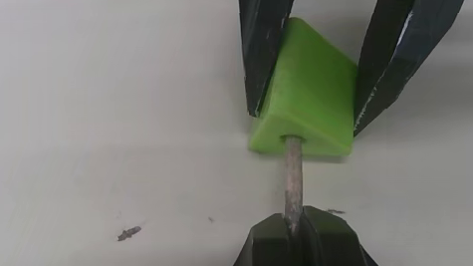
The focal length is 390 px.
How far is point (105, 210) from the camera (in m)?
0.122
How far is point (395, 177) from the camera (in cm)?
11.9
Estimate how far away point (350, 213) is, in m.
0.116
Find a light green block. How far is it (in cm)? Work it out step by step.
Position in the image: (309, 104)
Edges: (301, 136), (306, 24)
Apparent span = √((306 − 301)² + (136 − 24)²) = 112 px
Physical span ≈ 3.2 cm
Distance = focal length × physical span ÷ apparent span = 390 × 3.2 ÷ 112 = 11.1 cm
